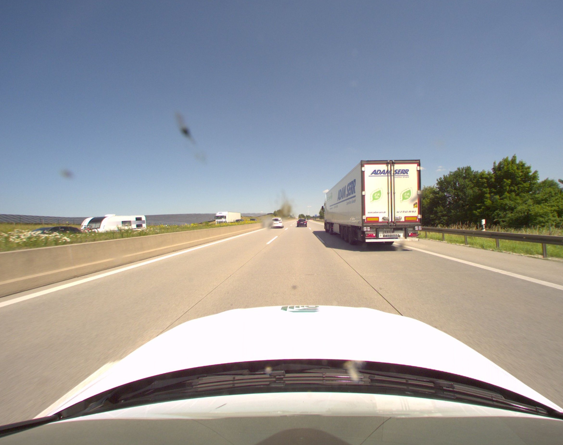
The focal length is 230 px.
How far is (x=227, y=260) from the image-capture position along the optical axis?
8.93 meters

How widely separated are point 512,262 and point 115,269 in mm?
12628

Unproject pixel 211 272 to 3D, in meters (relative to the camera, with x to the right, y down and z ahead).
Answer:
(-1.96, 1.41, 6.85)

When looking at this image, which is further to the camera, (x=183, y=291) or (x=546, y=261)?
(x=546, y=261)

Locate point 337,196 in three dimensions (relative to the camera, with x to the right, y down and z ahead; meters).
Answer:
(4.05, -1.83, 16.54)

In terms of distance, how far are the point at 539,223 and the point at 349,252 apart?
95.8ft

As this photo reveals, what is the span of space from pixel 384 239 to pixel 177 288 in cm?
899

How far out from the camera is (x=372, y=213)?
9025mm

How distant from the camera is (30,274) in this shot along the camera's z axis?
5.88 m

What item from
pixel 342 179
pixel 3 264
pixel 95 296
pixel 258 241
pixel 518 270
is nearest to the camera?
pixel 95 296

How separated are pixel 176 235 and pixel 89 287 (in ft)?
22.4

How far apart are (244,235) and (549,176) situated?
131ft

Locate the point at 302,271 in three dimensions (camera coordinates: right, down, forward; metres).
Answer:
(0.62, 1.38, 6.68)

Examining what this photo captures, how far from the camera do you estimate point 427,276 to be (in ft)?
18.7

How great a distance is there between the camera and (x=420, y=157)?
348 inches

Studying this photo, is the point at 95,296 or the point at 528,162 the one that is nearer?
the point at 95,296

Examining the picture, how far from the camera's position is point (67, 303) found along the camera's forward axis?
4.72 meters

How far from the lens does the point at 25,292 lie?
18.4 feet

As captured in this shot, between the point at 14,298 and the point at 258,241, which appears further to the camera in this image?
the point at 258,241

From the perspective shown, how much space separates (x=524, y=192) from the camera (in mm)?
30370

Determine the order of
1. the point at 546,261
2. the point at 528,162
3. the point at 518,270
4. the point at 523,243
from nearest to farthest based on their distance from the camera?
1. the point at 518,270
2. the point at 546,261
3. the point at 523,243
4. the point at 528,162

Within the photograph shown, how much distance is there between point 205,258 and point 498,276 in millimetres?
9264

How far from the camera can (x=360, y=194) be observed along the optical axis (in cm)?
1014
